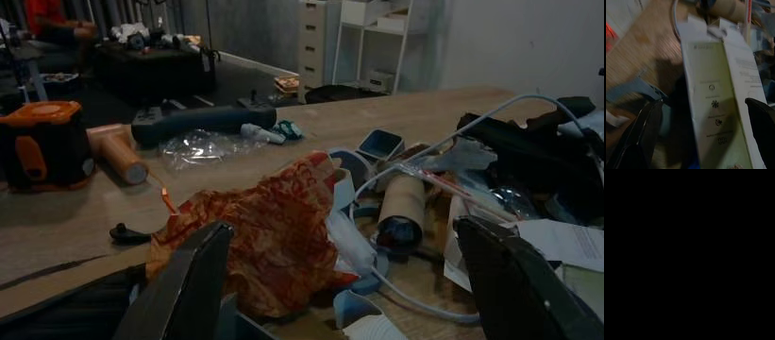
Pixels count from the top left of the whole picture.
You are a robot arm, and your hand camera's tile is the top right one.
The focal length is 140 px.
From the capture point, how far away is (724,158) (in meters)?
0.11

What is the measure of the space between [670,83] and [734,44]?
0.09m

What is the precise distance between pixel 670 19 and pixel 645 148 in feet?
0.56

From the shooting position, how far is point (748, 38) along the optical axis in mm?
211

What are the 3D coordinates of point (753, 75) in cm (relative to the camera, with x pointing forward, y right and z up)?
(16.9, 7.5, 1.1)

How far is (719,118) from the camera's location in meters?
0.12

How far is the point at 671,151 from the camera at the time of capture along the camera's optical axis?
140 millimetres

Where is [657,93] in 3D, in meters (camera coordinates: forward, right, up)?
(0.145, -0.033, -0.009)

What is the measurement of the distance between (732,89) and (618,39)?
118 mm

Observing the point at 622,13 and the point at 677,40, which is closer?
the point at 622,13

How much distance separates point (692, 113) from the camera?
0.11 meters

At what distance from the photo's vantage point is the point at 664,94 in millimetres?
152

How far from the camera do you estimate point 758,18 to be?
0.26m

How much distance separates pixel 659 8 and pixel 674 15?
0.077 feet

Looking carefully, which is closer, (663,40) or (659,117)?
(659,117)

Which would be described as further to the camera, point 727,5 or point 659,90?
point 727,5

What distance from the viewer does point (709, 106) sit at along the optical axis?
12.0 centimetres
